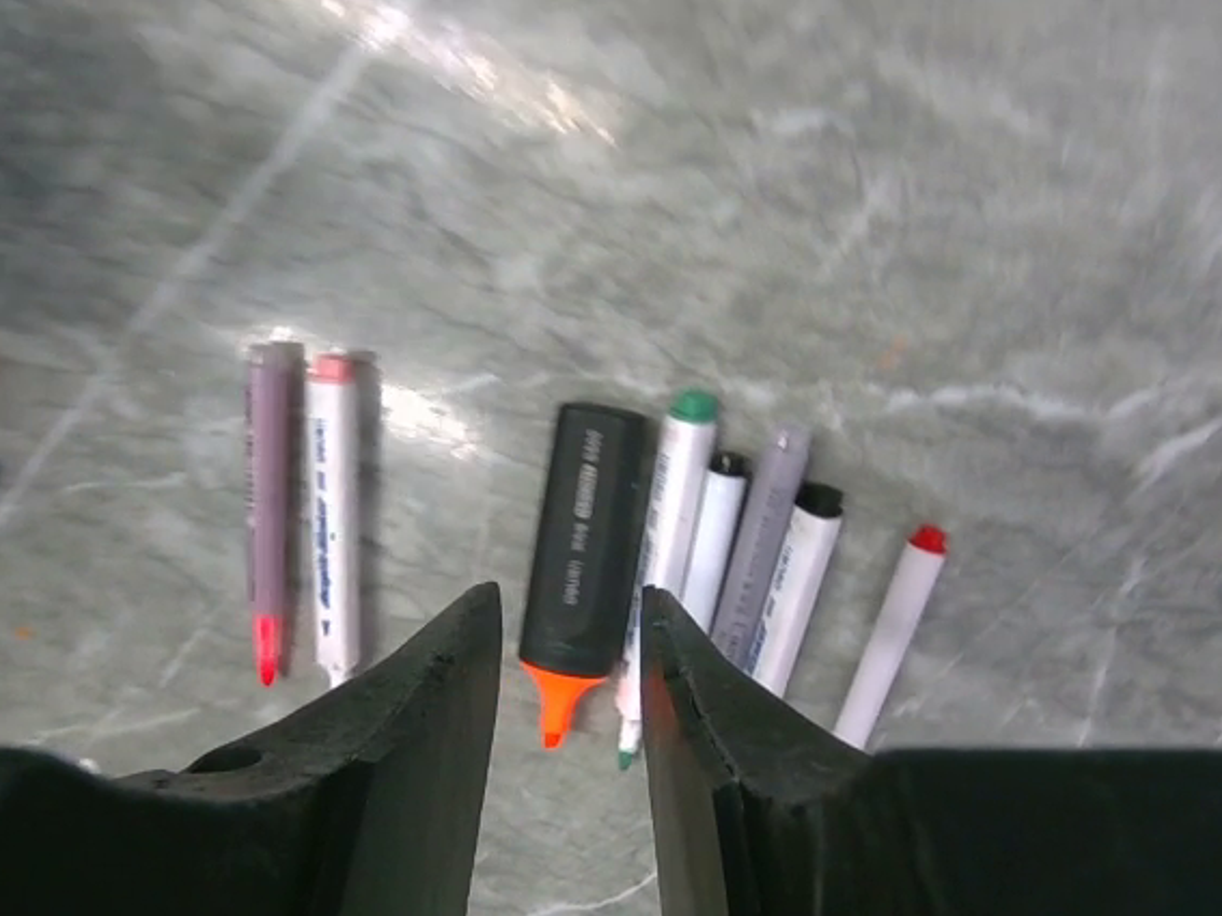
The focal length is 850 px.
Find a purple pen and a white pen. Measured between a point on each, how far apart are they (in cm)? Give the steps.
Purple pen: at (274, 361), depth ≈ 24.5 cm
White pen: at (332, 421), depth ≈ 24.0 cm
Offset in the image plane ≈ 2.6 cm
Depth offset = 24.5 − 24.0 = 0.5 cm
Distance = √(offset in the image plane² + depth offset²) = √(2.6² + 0.5²) = 2.6 cm
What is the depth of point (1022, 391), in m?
0.209
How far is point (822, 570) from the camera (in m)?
0.220
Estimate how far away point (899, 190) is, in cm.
20.3
